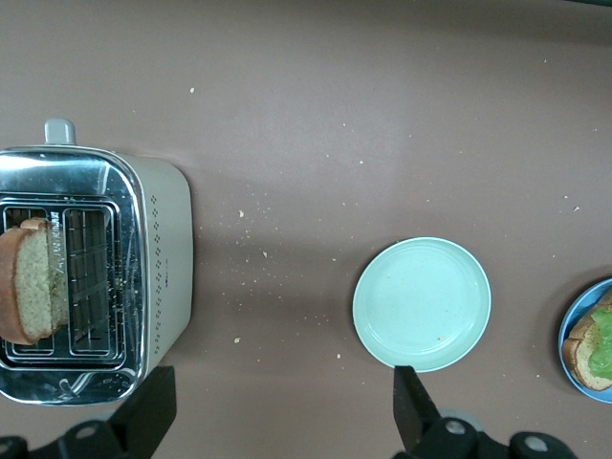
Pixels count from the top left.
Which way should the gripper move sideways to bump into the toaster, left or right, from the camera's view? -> Left.
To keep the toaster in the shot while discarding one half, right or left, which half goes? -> Right.
